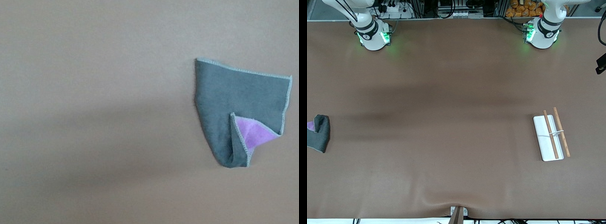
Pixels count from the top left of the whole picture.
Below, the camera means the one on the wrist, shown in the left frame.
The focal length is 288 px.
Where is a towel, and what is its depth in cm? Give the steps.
Location: (237, 106)
Edges: (227, 166), (243, 70)
Size in the image = sqrt((243 - 227)^2 + (166 - 70)^2) = 97 px
Physical size: about 18.1 cm
Depth = focal length * physical size / size in the image = 288 * 18.1 / 97 = 53.7 cm
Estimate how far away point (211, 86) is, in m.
0.51
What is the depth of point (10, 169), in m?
0.53
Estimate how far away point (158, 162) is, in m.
0.55
